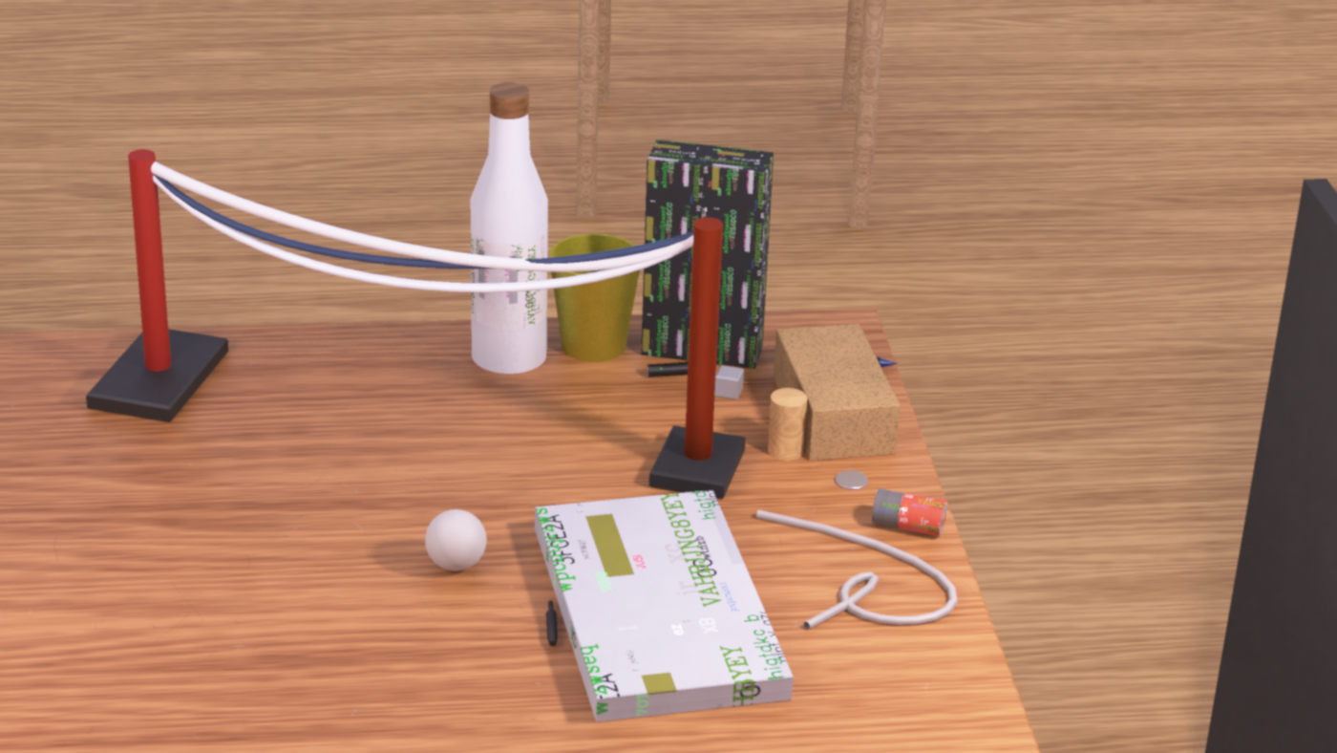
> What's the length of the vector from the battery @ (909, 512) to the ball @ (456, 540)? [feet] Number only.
1.1
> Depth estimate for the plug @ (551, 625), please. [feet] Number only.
5.8
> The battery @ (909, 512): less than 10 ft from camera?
Yes
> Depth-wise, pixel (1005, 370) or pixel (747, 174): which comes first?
pixel (747, 174)
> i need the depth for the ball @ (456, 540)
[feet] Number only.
5.9
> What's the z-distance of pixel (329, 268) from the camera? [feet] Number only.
6.4
